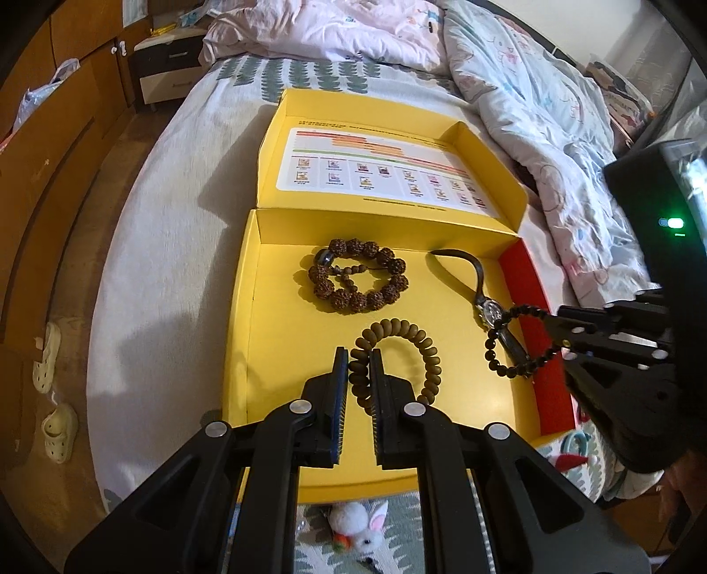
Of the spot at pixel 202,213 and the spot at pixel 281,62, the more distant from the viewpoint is the spot at pixel 281,62.
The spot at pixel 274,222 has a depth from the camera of 267 millimeters.
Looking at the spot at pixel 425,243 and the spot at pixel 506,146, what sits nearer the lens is the spot at pixel 425,243.
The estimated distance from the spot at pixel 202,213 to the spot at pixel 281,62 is 516 millimeters.
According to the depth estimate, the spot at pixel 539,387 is 258 millimeters from the camera.
